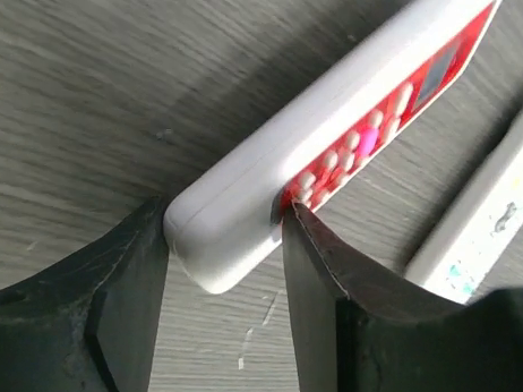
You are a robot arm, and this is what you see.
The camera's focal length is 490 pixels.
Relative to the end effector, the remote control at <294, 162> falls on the right.
